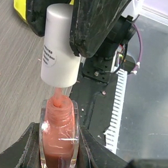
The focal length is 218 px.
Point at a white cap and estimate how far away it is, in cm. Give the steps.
Position in the image: (59, 44)
Endpoints: (58, 87), (65, 4)
Apparent size = sqrt((65 - 58)^2 + (87 - 4)^2) = 83 px
Physical size: about 3.2 cm
Depth = focal length * physical size / apparent size = 218 * 3.2 / 83 = 8.4 cm
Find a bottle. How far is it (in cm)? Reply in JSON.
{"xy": [59, 146], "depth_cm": 10.6}
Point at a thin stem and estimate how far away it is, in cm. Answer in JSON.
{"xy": [57, 98], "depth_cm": 10.7}
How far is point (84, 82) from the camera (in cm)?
52.2
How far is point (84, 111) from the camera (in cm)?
48.2
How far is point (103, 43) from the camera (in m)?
0.53
